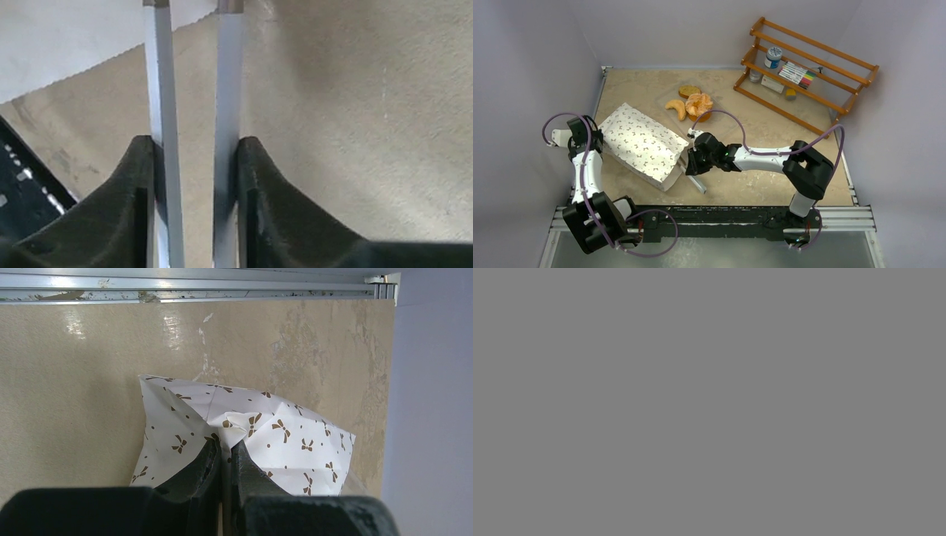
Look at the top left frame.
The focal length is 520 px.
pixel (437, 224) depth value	17 centimeters.
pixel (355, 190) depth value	18 centimeters.
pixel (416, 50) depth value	16 centimeters.
